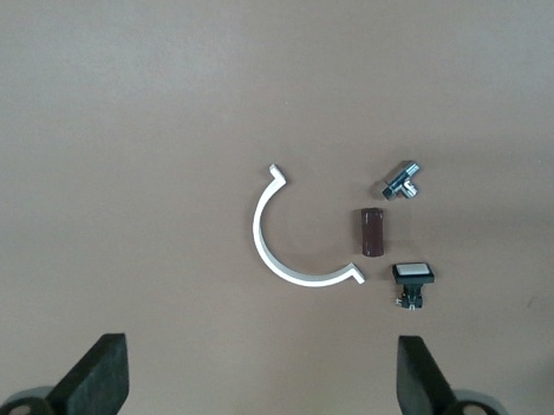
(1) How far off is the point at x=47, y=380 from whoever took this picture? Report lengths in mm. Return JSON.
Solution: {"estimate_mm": 712}
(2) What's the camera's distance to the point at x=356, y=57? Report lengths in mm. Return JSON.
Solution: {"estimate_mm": 575}
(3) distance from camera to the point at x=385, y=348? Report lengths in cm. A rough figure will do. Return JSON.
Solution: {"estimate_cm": 67}
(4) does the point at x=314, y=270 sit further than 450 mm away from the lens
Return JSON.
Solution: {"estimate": true}
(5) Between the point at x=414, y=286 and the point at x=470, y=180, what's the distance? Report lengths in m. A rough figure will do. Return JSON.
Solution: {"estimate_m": 0.16}
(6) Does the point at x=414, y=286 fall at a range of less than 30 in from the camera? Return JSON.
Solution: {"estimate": true}
